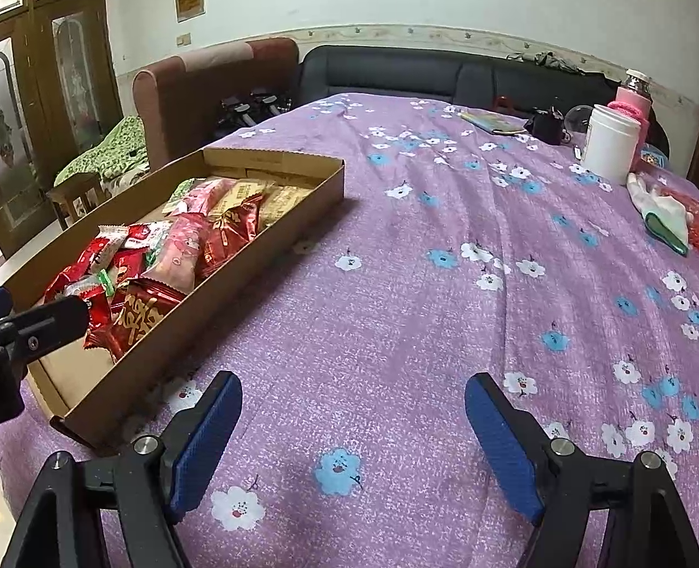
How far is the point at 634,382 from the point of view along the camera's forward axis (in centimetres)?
15.3

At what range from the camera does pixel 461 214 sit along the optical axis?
0.969 feet

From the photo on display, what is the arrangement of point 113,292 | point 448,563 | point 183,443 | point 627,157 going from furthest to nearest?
1. point 627,157
2. point 113,292
3. point 448,563
4. point 183,443

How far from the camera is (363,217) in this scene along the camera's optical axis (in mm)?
298

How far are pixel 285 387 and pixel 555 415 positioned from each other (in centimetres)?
14.7

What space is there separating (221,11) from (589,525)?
2623mm

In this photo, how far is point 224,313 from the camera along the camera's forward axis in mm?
214

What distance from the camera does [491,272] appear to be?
23.6 cm

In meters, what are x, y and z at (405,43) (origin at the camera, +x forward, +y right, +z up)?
(1.409, 0.285, 1.230)

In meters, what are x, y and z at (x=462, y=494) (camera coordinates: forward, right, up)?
(0.124, 0.050, -0.094)

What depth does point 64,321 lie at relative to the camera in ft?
0.335

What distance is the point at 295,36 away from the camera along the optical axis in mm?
1590

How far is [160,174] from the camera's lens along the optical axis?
33.0cm

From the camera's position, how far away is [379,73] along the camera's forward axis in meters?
1.367

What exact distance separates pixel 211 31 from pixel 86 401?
8.337 feet

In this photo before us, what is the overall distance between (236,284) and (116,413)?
0.112 m

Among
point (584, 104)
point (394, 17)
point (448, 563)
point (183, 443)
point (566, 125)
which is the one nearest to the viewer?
point (183, 443)

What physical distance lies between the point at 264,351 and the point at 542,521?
6.61 inches

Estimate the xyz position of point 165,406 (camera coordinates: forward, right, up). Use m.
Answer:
(0.160, -0.102, -0.067)

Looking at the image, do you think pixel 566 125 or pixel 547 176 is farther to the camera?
pixel 566 125

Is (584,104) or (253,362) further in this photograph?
(584,104)

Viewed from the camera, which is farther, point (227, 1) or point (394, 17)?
point (227, 1)

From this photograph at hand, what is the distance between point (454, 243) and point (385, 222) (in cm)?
6.2
